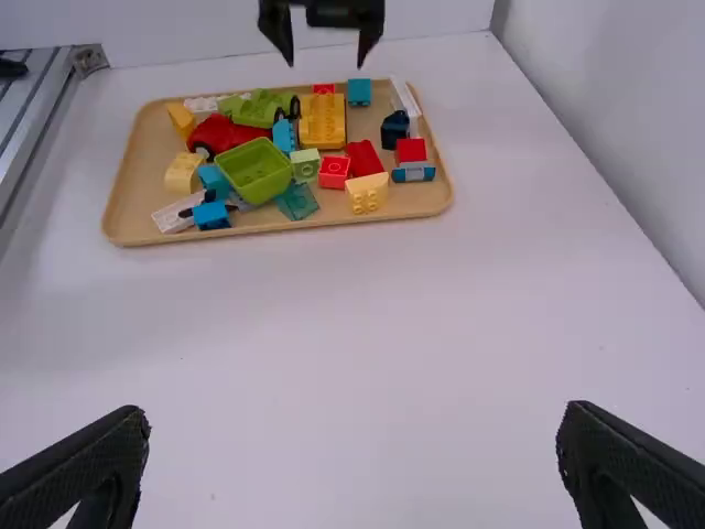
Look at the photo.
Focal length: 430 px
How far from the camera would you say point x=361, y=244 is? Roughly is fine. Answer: 44 centimetres.
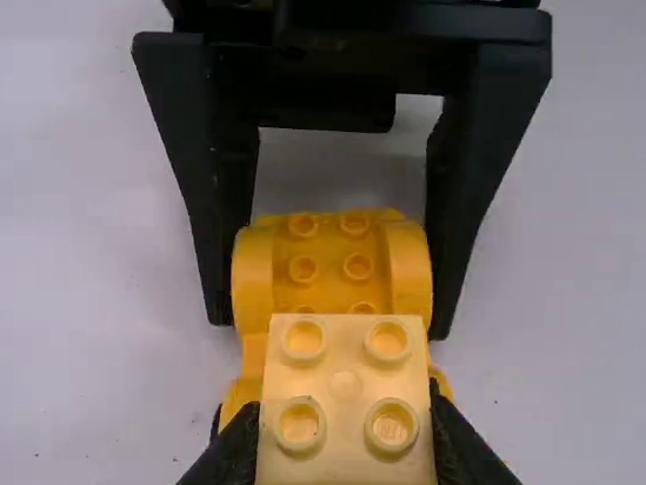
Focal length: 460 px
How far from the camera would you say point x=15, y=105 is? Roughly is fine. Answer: 21 centimetres.
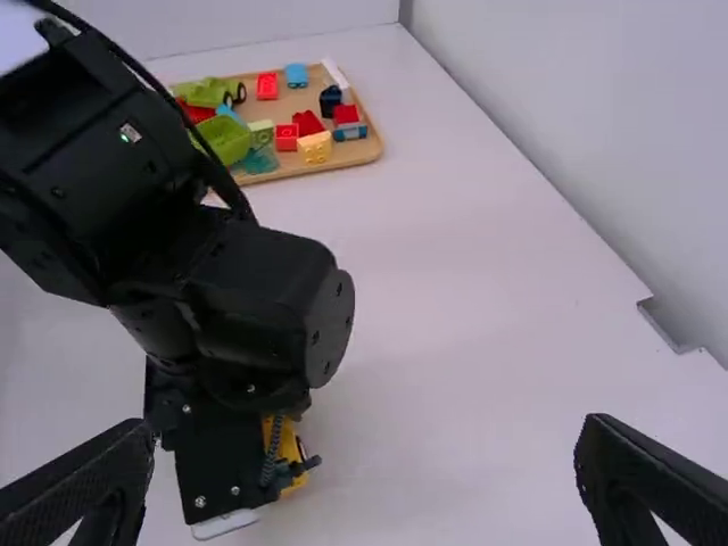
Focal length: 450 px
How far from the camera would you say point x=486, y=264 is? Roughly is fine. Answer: 50 centimetres.
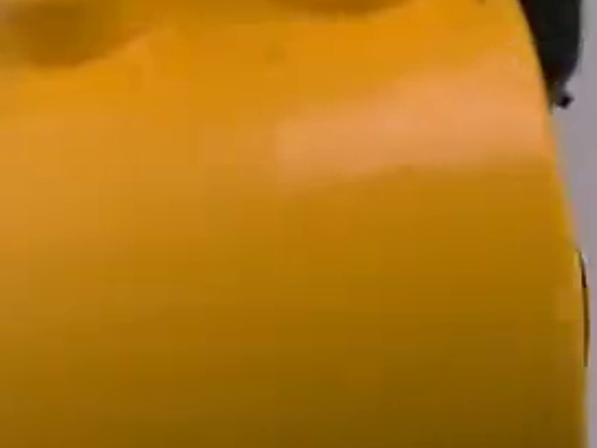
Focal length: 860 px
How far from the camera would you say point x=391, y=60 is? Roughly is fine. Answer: 4 centimetres.
